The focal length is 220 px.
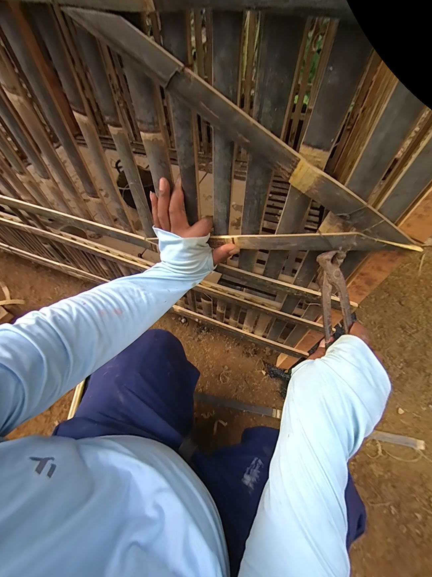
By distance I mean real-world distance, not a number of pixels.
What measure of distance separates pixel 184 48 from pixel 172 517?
449 millimetres

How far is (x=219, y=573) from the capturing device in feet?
0.70

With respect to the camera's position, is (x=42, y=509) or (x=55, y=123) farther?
(x=55, y=123)

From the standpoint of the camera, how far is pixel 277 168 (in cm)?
24.1

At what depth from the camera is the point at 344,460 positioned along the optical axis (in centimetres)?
23.1

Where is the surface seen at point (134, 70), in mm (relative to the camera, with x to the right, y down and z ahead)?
(-81, -215, 229)

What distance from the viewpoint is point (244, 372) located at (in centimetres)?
78.7

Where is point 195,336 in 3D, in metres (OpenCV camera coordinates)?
(-0.083, 0.193, 0.863)

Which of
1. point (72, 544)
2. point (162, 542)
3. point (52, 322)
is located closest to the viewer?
point (72, 544)

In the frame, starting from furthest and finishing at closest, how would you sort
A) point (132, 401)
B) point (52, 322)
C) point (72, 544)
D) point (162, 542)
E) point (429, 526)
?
point (429, 526) > point (132, 401) > point (52, 322) > point (162, 542) > point (72, 544)

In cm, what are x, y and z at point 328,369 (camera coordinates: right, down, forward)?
(12.7, 9.3, 25.3)

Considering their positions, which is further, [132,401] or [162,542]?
[132,401]

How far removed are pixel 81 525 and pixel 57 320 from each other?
208 mm

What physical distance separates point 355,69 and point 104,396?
561 mm

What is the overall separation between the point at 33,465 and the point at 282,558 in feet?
0.79

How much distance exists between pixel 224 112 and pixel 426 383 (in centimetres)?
105.5

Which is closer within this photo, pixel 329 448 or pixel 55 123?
pixel 329 448

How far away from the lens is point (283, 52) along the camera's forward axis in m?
0.18

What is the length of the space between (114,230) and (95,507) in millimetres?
431

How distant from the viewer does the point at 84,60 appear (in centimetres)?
24.3

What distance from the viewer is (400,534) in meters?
0.59

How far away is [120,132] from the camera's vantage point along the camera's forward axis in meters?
0.30

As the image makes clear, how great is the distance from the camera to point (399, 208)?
0.24 metres
